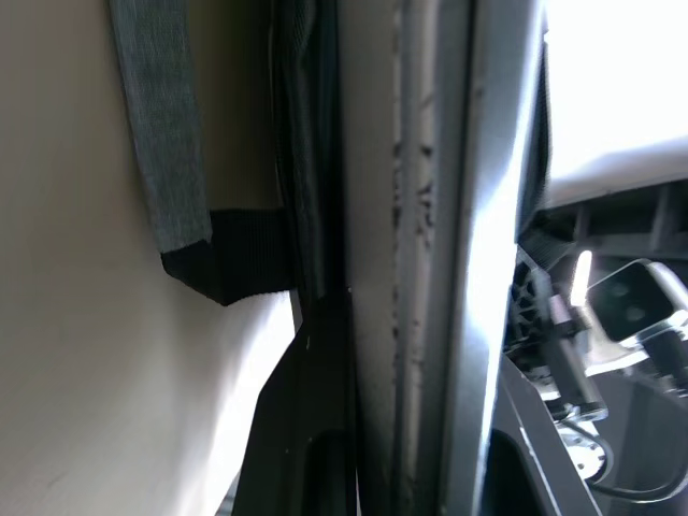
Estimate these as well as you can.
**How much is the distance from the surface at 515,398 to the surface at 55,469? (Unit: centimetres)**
8.5 cm

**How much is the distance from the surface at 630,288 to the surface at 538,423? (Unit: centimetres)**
23.9 cm

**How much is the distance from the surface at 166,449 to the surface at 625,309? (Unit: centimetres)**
25.9 cm

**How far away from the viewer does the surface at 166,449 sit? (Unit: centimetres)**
11.3 cm

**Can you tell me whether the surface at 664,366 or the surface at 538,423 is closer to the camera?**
the surface at 538,423

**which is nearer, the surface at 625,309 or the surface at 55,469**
the surface at 55,469

